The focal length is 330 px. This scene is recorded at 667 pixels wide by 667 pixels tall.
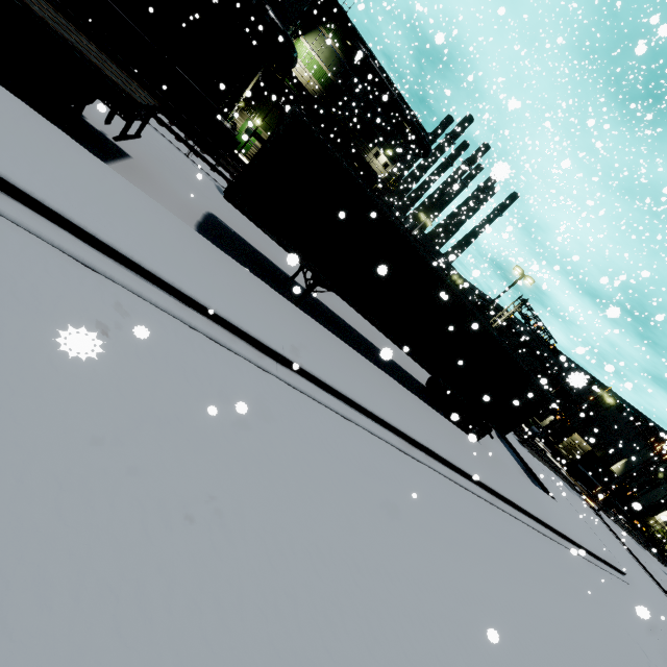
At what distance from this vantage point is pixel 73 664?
6.38 feet

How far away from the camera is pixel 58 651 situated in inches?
76.3

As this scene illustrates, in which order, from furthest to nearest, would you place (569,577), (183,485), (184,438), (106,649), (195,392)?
(569,577) → (195,392) → (184,438) → (183,485) → (106,649)

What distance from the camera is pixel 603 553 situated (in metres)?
17.4

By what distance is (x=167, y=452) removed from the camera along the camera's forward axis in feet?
11.0

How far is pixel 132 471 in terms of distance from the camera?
298 cm

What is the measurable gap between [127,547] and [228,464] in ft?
4.39

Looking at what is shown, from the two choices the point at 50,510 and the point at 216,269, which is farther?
the point at 216,269

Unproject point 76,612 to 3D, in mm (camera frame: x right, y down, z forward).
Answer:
(-1623, 1762, 2107)

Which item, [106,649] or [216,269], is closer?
[106,649]

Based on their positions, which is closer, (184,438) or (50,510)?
(50,510)

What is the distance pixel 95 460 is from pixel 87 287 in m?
2.40

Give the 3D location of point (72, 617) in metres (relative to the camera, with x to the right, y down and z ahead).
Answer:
(-1.63, 1.77, 2.08)

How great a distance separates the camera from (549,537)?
12.3m

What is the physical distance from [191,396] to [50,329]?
157 centimetres

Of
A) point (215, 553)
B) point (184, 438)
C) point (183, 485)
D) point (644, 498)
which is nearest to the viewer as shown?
point (215, 553)

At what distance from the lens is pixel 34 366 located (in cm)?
300

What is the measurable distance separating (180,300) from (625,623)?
1788 centimetres

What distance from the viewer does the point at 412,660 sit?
3.77m

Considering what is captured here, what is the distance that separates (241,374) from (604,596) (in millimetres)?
16247

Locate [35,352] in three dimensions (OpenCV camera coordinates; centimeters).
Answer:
(-277, 18, 310)

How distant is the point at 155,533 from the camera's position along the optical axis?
2764 mm

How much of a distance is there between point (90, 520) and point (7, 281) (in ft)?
8.59
